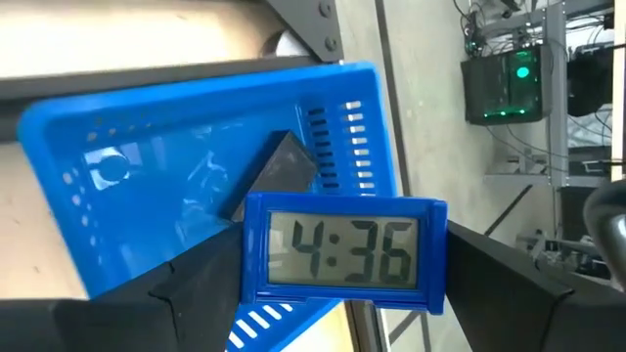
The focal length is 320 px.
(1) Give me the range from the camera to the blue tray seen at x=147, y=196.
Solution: Approximately 15.2cm.
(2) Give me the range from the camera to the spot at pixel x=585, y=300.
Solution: Approximately 5.5cm.
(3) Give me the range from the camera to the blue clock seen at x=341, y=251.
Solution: Approximately 9.1cm.
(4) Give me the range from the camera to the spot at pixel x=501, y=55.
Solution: Approximately 209.7cm.
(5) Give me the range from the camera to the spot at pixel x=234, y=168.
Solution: Approximately 18.3cm.
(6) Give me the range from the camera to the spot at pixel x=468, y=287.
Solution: Approximately 8.5cm.
